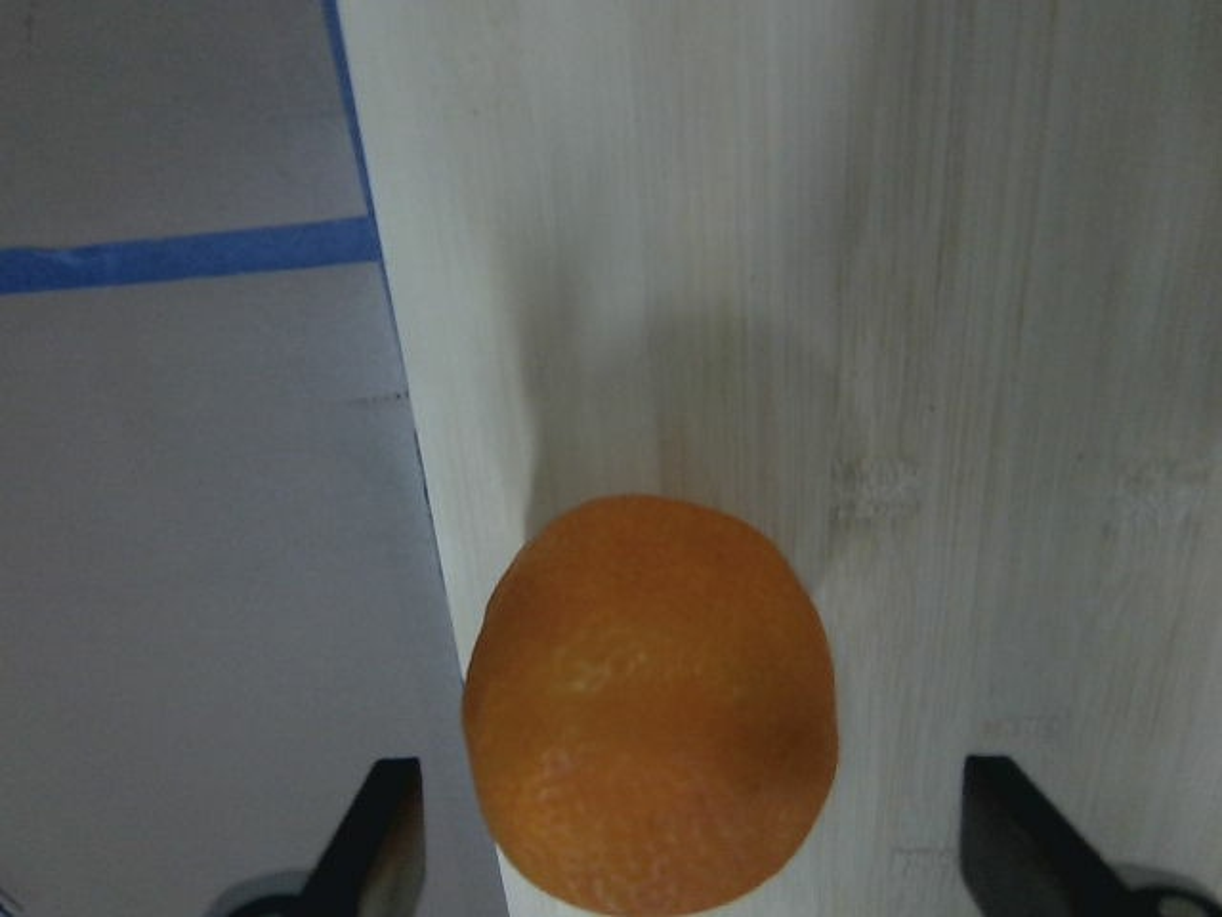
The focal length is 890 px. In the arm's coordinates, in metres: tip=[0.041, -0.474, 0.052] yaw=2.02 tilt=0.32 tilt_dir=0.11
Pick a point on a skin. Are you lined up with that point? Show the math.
Skin: at (688, 870)
Going straight down, the gripper lands at: (684, 779)
Gap right in the picture ≈ 0.001 m
Gap up in the picture ≈ -0.005 m
Picture right, in the arm's axes = (cos(yaw), sin(yaw)) = (cos(2.02), sin(2.02)) = (-0.434, 0.901)
Picture up, in the arm's axes = (-sin(yaw), cos(yaw)) = (-0.901, -0.434)
Move = gap right * picture right + gap up * picture up = 0.001 * (-0.434, 0.901) + (-0.005) * (-0.901, -0.434) = (0.004, 0.003) m
Goal = tip + move = (0.041, -0.474) + (0.004, 0.003) = (0.045, -0.471) m
Length of the move = sqrt(0.004^2 + 0.003^2) = 0.005 m
Lined up (within 0.02 m)? 0.005 < 0.02, so yes
